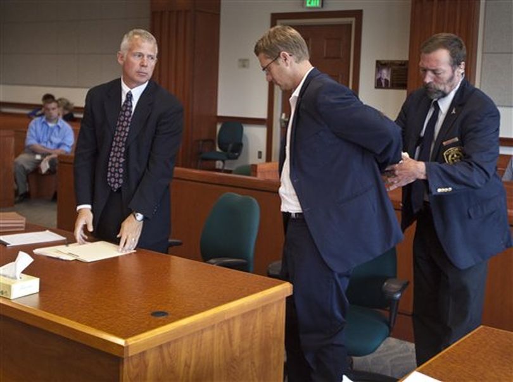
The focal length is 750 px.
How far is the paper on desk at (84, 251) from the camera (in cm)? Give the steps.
Edge pixels: (46, 256), (134, 250)
Real span: about 33.1 cm
Span in pixels = sqrt((134 - 46)^2 + (256 - 250)^2) = 88 px
Depth = focal length * real span / span in pixels = 750 * 33.1 / 88 = 282.1 cm
